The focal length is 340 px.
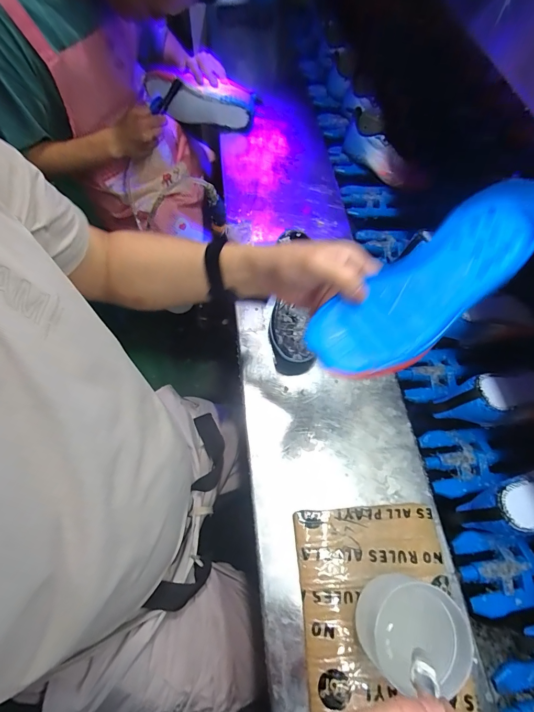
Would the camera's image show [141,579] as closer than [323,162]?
Yes

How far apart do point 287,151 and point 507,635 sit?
3.202 ft

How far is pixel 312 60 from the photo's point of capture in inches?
40.17

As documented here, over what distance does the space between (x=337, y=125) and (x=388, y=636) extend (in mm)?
1071

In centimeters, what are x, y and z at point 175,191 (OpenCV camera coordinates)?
(-23.7, -42.4, 88.7)

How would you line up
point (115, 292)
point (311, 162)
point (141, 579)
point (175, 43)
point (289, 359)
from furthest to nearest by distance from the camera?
point (175, 43) → point (311, 162) → point (289, 359) → point (115, 292) → point (141, 579)

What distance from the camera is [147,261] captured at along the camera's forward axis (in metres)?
0.41

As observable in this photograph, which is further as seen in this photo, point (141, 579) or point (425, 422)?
point (425, 422)

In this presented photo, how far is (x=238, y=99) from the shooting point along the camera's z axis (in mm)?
761

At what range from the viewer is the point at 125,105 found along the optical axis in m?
0.69

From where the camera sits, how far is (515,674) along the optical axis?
0.41 metres

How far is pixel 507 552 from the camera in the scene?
1.554 ft

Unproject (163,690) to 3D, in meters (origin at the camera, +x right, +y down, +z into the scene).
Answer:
(-0.136, 0.438, 0.450)

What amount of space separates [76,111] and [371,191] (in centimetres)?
63.6

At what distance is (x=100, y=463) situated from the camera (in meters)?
0.28

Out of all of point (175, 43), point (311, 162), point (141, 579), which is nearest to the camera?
point (141, 579)

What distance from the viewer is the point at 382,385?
20.97 inches

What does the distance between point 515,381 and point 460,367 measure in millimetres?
92

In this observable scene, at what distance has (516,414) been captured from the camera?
1.666 feet

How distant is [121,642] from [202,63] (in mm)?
1058

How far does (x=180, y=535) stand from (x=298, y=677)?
198 mm

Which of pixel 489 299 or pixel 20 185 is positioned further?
pixel 489 299

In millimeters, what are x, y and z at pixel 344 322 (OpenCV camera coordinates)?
(76, -33, 334)
